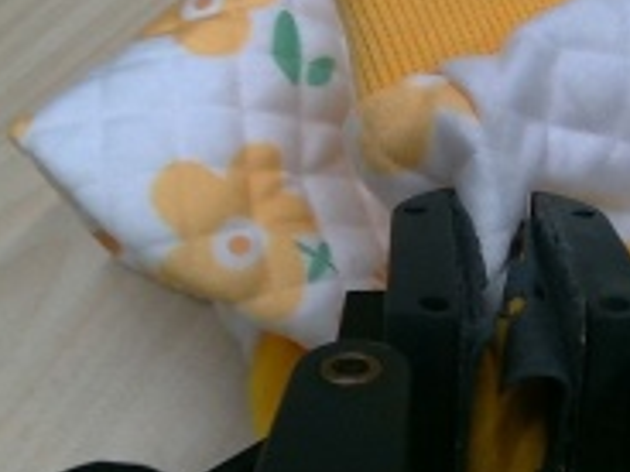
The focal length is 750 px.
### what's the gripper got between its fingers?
it's pinching a bit of quilted white fabric.

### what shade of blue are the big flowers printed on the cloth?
the big flowers aren't blue, they're a yellowy orange.

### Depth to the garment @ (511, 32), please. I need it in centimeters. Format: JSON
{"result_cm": 9.6}

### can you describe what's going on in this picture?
a black gripper is reaching in from the bottom right over a soft quilted piece of cloth with a floral print. there's a ribbed yellow section near the top and some more yellow fabric underneath. it's all lying on a pale surface that looks like light wood.

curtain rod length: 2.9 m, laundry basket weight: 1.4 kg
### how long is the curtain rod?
2.9 m

